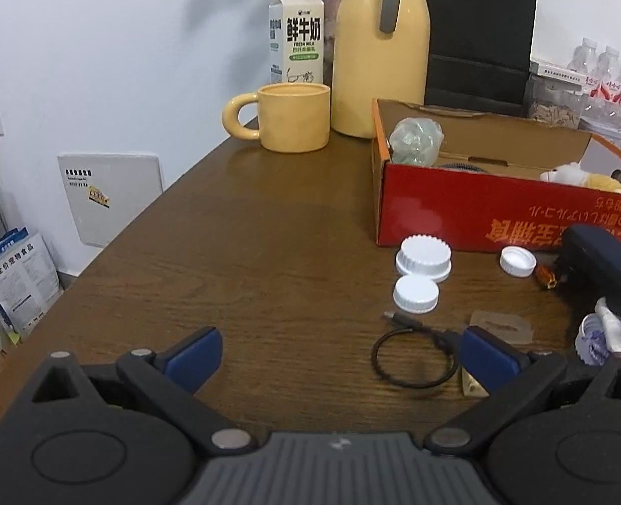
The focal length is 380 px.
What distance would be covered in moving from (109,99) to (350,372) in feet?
3.193

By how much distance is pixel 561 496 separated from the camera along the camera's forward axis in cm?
3.8

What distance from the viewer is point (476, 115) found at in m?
0.418

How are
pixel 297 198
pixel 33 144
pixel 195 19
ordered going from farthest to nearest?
pixel 33 144 → pixel 195 19 → pixel 297 198

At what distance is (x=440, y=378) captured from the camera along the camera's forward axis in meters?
0.187

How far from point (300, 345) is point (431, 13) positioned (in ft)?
1.902

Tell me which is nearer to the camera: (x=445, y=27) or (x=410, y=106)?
(x=410, y=106)

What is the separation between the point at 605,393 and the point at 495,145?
0.450 metres

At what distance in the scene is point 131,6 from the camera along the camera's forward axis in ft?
2.248

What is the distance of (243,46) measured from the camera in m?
0.706

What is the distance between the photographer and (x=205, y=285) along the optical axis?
254 mm

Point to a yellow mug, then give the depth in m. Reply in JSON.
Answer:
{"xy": [289, 117], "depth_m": 0.436}

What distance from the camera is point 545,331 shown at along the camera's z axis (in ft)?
0.680

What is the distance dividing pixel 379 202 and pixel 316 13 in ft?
1.375

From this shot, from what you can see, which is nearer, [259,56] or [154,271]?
[154,271]

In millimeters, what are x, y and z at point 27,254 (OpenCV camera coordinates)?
(-1069, 21, 1112)

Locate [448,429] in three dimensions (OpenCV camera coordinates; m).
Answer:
(0.025, 0.034, 0.062)

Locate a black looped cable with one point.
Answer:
(414,353)

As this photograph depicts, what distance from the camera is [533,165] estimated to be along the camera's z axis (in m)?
0.444
